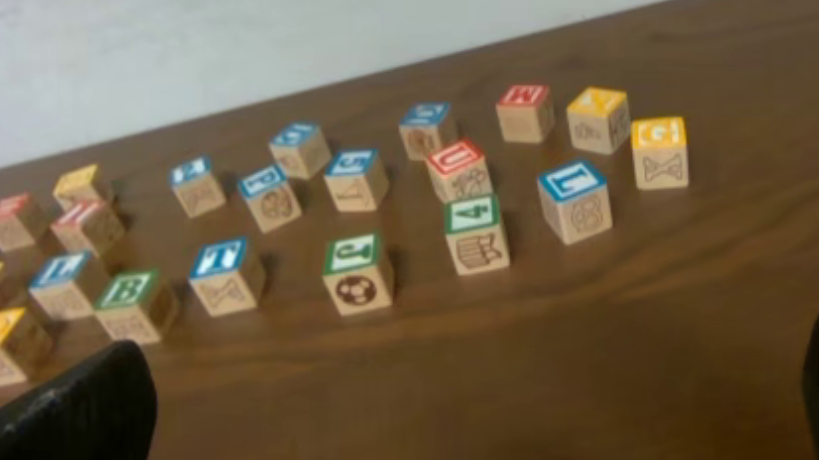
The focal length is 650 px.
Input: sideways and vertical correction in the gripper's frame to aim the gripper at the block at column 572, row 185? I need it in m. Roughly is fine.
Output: Right by 0.06 m; down by 0.09 m.
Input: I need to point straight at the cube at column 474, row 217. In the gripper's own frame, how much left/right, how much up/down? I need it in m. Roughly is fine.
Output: Right by 0.01 m; down by 0.10 m.
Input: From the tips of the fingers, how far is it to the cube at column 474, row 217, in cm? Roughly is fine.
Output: 25 cm.
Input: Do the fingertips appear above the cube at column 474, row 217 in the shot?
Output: No.
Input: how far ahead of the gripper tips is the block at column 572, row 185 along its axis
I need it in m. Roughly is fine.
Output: 0.24 m.
